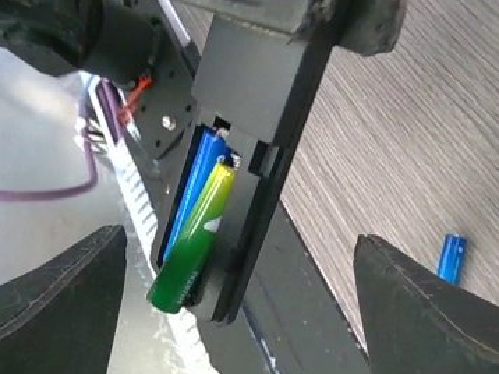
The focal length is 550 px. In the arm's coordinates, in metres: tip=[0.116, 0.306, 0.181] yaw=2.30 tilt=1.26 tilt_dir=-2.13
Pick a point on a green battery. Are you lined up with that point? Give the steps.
Green battery: pixel (186, 260)
Going straight down, the gripper lands at: (238, 241)
Gap right in the picture ≈ -0.009 m
Gap up in the picture ≈ -0.005 m
Picture right, in the arm's axes = (cos(yaw), sin(yaw)) = (cos(2.30), sin(2.30)) = (-0.666, 0.746)
Picture up, in the arm's axes = (-sin(yaw), cos(yaw)) = (-0.746, -0.666)
Move = gap right * picture right + gap up * picture up = -0.009 * (-0.666, 0.746) + (-0.005) * (-0.746, -0.666) = (0.010, -0.003) m
Target = tip + move = (0.116, 0.306) + (0.010, -0.003) = (0.126, 0.303) m
Length of the move = sqrt(0.010^2 + (-0.003)^2) = 0.010 m
Lined up (within 0.02 m)? 0.010 < 0.02, so yes
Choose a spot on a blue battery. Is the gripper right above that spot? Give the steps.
Blue battery: pixel (213, 151)
Going straight down, the gripper lands at: (238, 241)
Gap right in the picture ≈ 0.001 m
Gap up in the picture ≈ 0.022 m
Picture right, in the arm's axes = (cos(yaw), sin(yaw)) = (cos(2.30), sin(2.30)) = (-0.666, 0.746)
Picture up, in the arm's axes = (-sin(yaw), cos(yaw)) = (-0.746, -0.666)
Move = gap right * picture right + gap up * picture up = 0.001 * (-0.666, 0.746) + 0.022 * (-0.746, -0.666) = (-0.017, -0.014) m
Target = tip + move = (0.116, 0.306) + (-0.017, -0.014) = (0.099, 0.292) m
Length of the move = sqrt((-0.017)^2 + (-0.014)^2) = 0.022 m
Lined up (within 0.02 m)? 0.022 >= 0.02, so no
